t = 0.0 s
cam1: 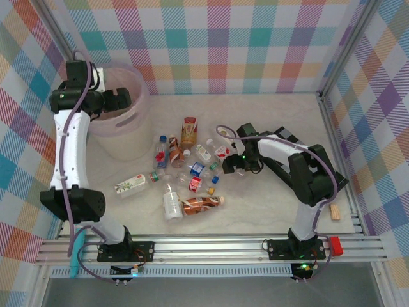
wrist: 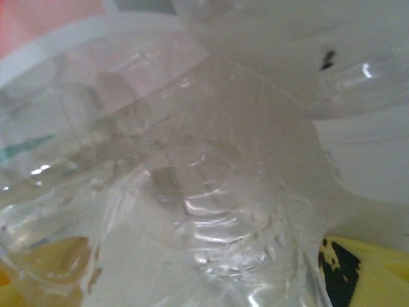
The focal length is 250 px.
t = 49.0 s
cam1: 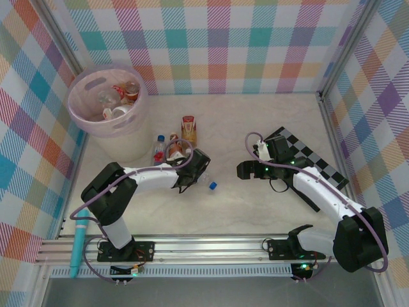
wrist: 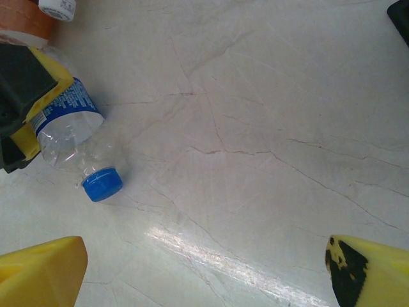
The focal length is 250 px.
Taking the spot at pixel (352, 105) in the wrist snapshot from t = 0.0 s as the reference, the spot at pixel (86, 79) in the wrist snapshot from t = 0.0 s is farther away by 2.6 cm.
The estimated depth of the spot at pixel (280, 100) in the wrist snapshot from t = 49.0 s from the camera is 18.5 cm.
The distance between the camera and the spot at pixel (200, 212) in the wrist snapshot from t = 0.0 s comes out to 10.4 cm.
